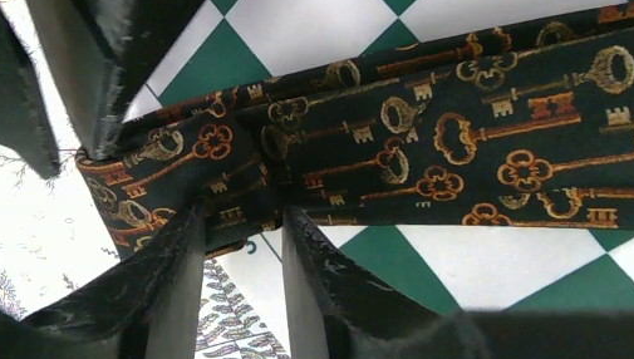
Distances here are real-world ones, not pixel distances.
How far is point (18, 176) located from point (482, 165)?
0.599ft

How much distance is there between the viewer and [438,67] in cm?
13.3

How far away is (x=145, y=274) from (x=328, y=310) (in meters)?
0.034

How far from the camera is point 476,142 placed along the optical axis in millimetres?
127

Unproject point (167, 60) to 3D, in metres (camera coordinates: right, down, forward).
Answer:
(-0.048, -0.038, 0.168)

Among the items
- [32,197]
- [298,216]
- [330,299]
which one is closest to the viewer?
[330,299]

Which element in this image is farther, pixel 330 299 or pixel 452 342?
pixel 330 299

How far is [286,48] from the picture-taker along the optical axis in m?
0.152

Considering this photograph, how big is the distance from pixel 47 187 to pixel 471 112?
166mm

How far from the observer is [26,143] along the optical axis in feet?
0.335

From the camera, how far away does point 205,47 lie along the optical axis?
162 millimetres

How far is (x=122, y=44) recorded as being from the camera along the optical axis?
0.298 ft

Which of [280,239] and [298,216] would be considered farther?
[280,239]

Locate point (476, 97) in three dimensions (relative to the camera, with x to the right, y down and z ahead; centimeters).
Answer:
(3.5, -1.8, 12.4)

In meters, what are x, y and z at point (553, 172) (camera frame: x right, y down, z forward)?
(0.051, -0.002, 0.124)

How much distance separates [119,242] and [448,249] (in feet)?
0.294

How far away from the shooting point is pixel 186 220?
0.125 metres

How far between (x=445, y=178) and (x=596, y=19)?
1.82 inches

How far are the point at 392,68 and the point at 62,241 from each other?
15.2 cm

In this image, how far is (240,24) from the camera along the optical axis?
15.6cm

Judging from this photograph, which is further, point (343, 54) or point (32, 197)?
point (32, 197)

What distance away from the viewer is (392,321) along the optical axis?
0.074 m

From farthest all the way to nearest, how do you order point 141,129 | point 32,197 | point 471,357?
1. point 32,197
2. point 141,129
3. point 471,357
